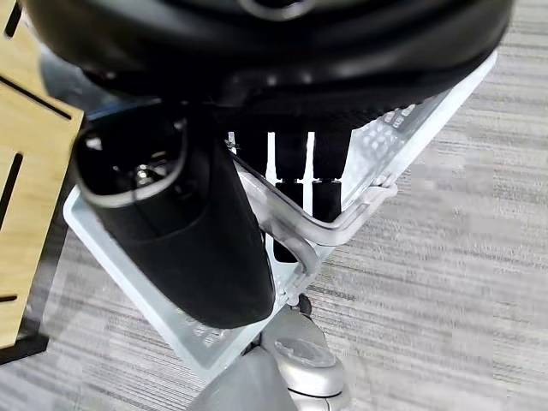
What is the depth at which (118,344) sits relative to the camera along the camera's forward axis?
2.108ft

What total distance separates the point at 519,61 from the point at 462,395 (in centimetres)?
71.9

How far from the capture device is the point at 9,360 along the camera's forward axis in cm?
56.9

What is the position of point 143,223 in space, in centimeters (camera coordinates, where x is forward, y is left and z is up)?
(4.7, 2.3, -0.2)

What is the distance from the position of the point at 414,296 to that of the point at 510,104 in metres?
0.466

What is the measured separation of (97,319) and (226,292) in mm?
782

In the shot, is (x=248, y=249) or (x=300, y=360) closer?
(x=248, y=249)

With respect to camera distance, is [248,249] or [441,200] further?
[441,200]

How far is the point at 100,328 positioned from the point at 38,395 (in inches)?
9.93

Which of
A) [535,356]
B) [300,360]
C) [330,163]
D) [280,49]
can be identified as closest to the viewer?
[280,49]

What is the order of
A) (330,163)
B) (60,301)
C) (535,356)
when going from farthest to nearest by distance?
(60,301), (535,356), (330,163)

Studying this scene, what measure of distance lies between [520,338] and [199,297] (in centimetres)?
68.6

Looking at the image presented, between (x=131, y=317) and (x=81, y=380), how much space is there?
0.673ft

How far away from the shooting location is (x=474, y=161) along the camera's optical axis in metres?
0.551

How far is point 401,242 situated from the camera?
0.555m

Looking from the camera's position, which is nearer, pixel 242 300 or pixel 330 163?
pixel 242 300

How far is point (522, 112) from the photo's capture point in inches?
21.58

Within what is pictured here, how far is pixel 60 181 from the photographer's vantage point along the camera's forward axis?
2.005 feet

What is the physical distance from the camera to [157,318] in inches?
11.28

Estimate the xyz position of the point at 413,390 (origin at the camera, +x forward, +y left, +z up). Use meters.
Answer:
(0.509, -0.280, -0.350)

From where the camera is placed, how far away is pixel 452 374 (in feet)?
1.644

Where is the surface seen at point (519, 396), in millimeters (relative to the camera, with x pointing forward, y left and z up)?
(472, -466, -346)

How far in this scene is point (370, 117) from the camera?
0.249 ft
